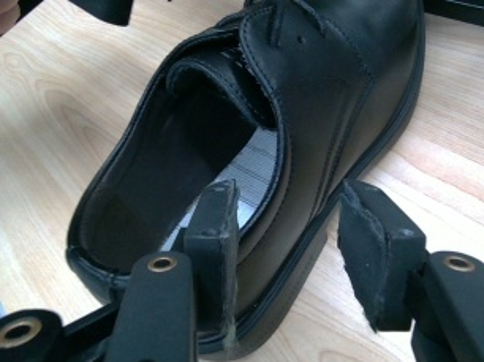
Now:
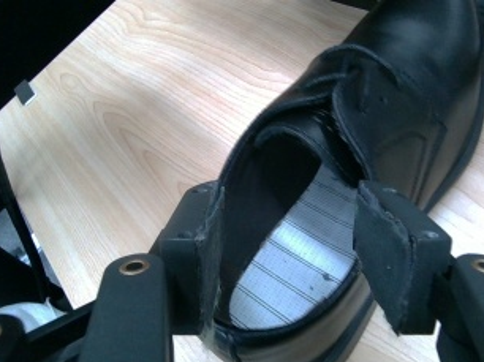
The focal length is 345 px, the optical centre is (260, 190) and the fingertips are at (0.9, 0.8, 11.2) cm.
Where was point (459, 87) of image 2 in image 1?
[394, 48]
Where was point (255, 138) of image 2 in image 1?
[165, 80]
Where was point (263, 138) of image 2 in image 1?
[173, 79]
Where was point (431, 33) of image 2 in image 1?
out of view
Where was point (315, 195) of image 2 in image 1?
[248, 158]
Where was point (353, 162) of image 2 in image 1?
[261, 97]
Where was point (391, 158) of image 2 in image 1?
[307, 101]
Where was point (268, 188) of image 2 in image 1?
[194, 148]
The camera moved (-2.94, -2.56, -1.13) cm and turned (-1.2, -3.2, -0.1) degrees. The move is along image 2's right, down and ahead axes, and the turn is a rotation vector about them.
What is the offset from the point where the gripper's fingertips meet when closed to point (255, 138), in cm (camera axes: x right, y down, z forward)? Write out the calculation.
Match in image 1: (165, 80)
Lens distortion: small
Without the rotation = (165, 80) rotated by (1.2, 3.2, 0.1) degrees = (185, 73)
Disparity in x = 185 - 255 = -70 px
Pixels from centre = 185 - 260 = -75 px
Depth = (focal length * move right - pixels from centre * move ahead) / disparity = (345 * (-2.94) - (-75) * (-1.13)) / (-70) = (-1014.3 - 84.75) / (-70) = -1099.05 / (-70) = 15.7 cm
Right of the camera = (x - centre x) * depth / focal length = (255 - 260) * 15.7 / 345 = -0.2 cm
Down from the camera = (y - centre y) * depth / focal length = (138 - 190) * 15.7 / 345 = -2.4 cm
Offset = (right, down, depth) - fingertips = (-0.2, -2.4, 15.7) - (0.9, 0.8, 11.2) = (-1.1, -3.2, 4.5) cm
Between the fingers? no
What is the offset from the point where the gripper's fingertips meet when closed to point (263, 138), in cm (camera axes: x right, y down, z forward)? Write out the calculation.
Match in image 1: (173, 79)
Lens distortion: small
Without the rotation = (173, 79) rotated by (1.2, 3.2, 0.1) degrees = (193, 72)
Disparity in x = 193 - 263 = -70 px
Pixels from centre = 193 - 260 = -67 px
Depth = (focal length * move right - pixels from centre * move ahead) / disparity = (345 * (-2.94) - (-67) * (-1.13)) / (-70) = (-1014.3 - 75.71) / (-70) = -1090.01 / (-70) = 15.6 cm
Right of the camera = (x - centre x) * depth / focal length = (263 - 260) * 15.6 / 345 = 0.1 cm
Down from the camera = (y - centre y) * depth / focal length = (138 - 190) * 15.6 / 345 = -2.4 cm
Offset = (right, down, depth) - fingertips = (0.1, -2.4, 15.6) - (0.9, 0.8, 11.2) = (-0.8, -3.2, 4.4) cm
Between the fingers? no
